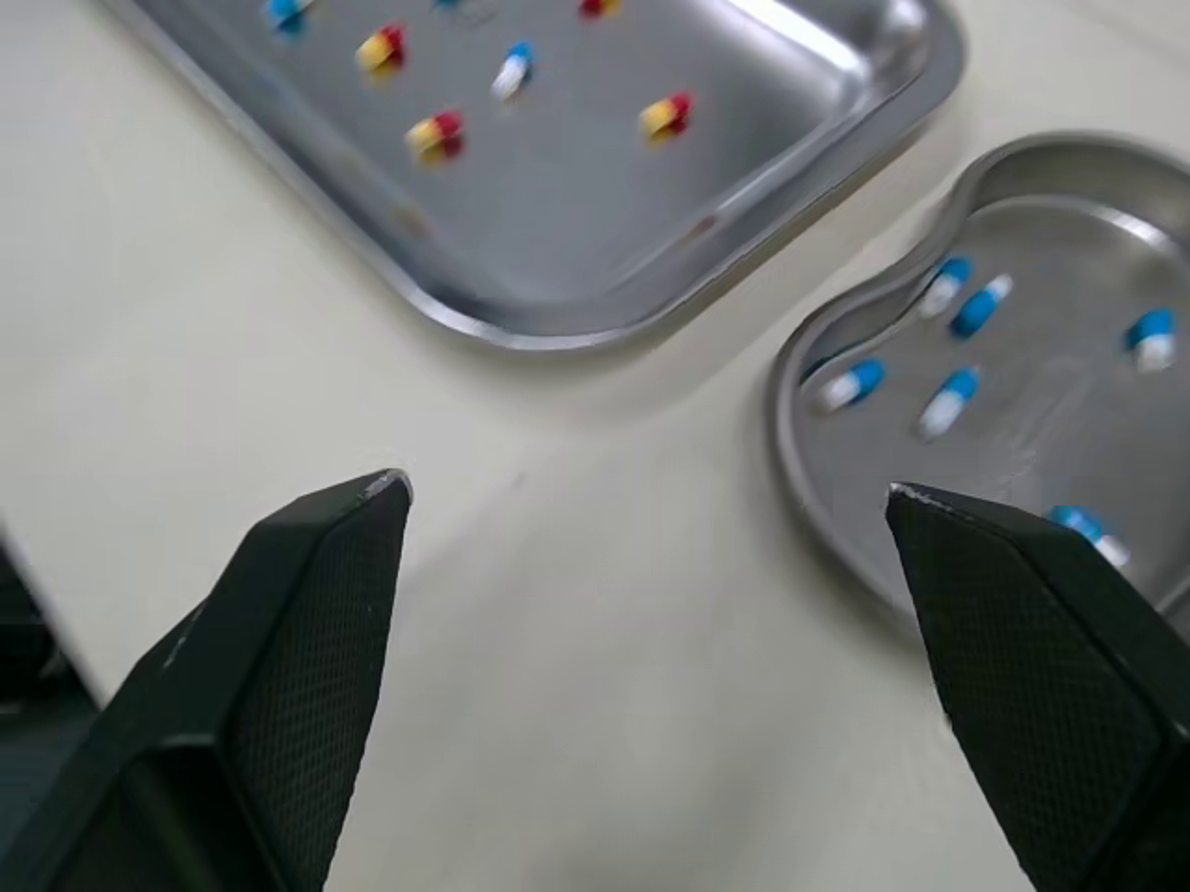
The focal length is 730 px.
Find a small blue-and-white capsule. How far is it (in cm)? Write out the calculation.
Location: (861, 380)
Edges: (821, 406), (881, 366)
Apparent size = √((881 − 821)² + (406 − 366)²) = 72 px
Physical size ≈ 2.0 cm
Depth = focal length × physical size ÷ apparent size = 730 × 2.0 ÷ 72 = 20.3 cm
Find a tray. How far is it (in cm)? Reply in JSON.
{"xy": [564, 231], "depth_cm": 21.9}
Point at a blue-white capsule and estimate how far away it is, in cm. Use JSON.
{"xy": [952, 277], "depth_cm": 20.9}
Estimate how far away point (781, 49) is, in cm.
25.7
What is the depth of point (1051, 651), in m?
0.068
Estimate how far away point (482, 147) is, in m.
0.234
